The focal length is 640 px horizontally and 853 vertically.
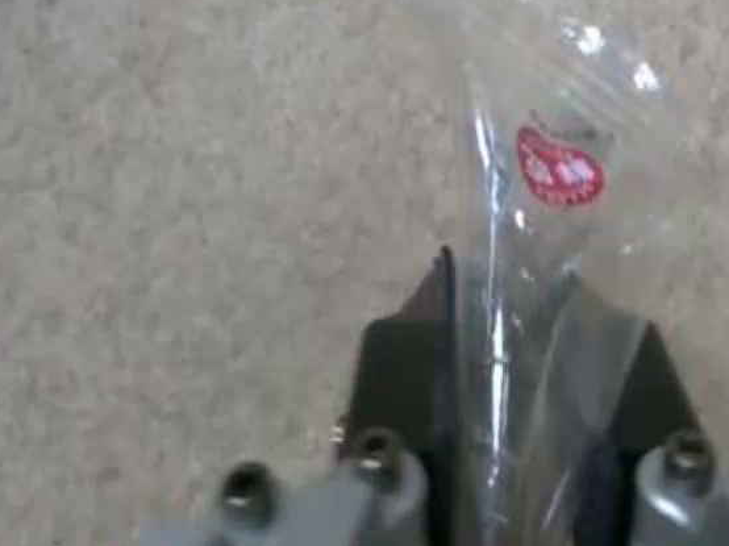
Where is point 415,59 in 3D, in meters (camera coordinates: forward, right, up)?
(0.155, 0.013, 0.038)

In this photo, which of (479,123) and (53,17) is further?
(53,17)

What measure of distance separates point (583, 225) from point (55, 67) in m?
0.134

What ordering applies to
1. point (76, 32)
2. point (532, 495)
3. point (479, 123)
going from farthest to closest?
1. point (76, 32)
2. point (479, 123)
3. point (532, 495)

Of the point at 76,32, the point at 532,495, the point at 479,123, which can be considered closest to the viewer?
the point at 532,495

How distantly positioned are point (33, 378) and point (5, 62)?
2.59 inches

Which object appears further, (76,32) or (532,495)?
(76,32)

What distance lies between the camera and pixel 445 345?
4.07 inches

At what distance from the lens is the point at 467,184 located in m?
0.130

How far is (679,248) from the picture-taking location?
12.8cm

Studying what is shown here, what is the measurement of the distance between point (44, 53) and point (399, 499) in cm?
14.2

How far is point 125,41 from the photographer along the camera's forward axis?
6.83 inches

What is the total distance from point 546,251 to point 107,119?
11.1cm

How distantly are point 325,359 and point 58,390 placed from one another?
0.060 meters

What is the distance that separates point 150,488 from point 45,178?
2.58 inches

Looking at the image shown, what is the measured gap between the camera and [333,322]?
0.466 feet

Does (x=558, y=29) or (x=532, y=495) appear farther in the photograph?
(x=558, y=29)

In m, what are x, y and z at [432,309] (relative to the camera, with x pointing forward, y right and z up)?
(0.110, 0.012, -0.005)

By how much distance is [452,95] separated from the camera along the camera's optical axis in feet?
0.467

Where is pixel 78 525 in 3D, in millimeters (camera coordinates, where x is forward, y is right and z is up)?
(142, -59, -40)

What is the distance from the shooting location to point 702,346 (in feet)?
0.406

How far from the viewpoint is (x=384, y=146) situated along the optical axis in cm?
15.0

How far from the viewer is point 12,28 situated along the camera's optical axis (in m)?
0.182
